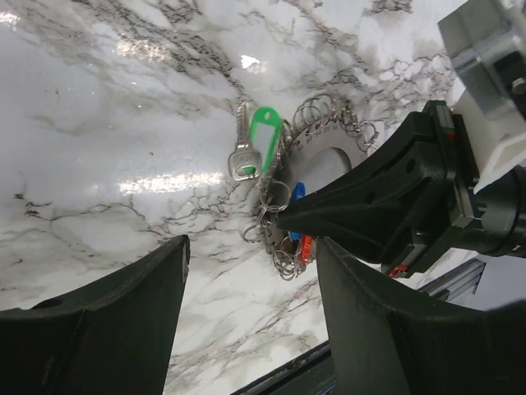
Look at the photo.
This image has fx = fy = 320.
[request] If the image is covered over from the top downward, is the red tag at pixel (306,250) hidden before the green tag at pixel (265,127)?
[reply] no
[request] Which side of the photo, bottom or top, should a crop start from so that the red tag at pixel (306,250) disappears before the green tag at pixel (265,127)?
[reply] bottom
